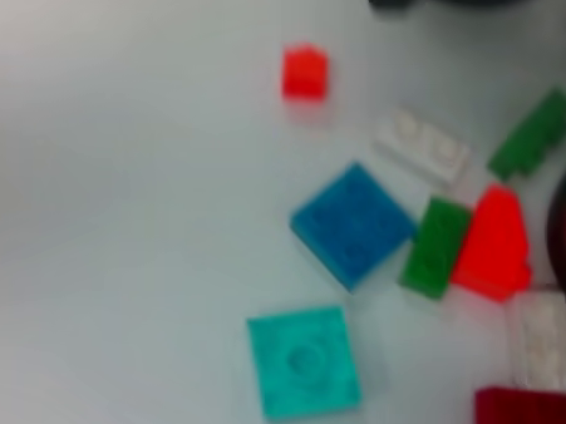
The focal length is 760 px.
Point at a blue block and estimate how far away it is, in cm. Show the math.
Pixel: (353, 225)
Edge pixels: (317, 257), (387, 194)
Span in pixels = sqrt((387 - 317)^2 + (257 - 194)^2) = 94 px
True span: about 3.0 cm
Depth = focal length * true span / span in pixels = 760 * 3.0 / 94 = 24.3 cm
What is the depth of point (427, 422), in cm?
23.1
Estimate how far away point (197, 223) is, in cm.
24.8
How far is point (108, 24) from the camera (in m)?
0.27
